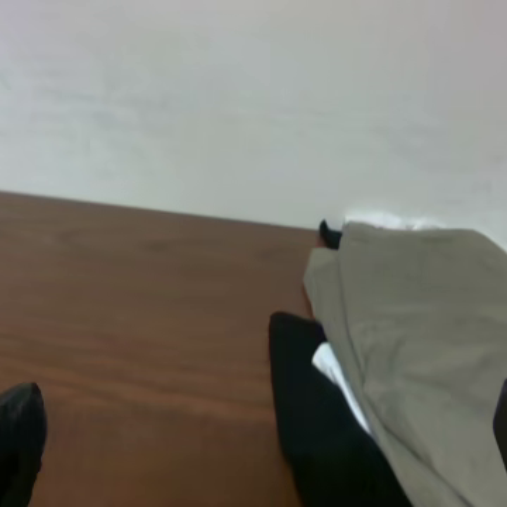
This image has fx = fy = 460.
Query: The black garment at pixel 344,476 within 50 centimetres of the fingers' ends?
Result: yep
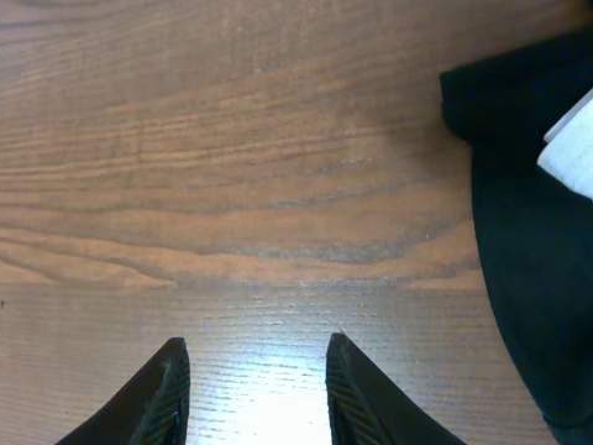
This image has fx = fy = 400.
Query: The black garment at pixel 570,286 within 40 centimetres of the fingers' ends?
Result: yep
